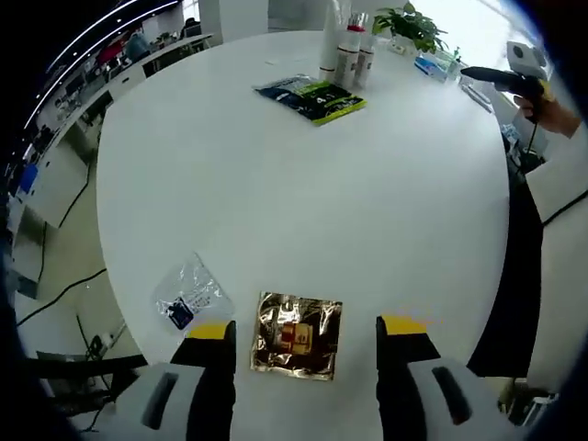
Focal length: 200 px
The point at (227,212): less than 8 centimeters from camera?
no

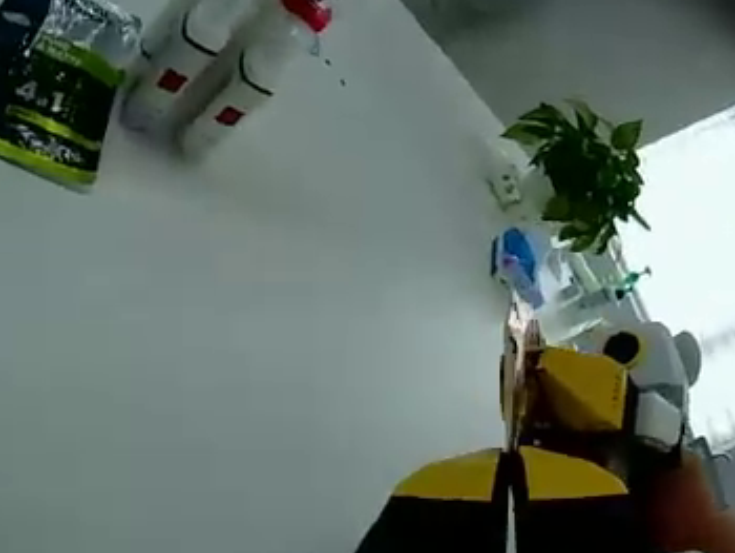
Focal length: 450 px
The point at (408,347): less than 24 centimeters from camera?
no

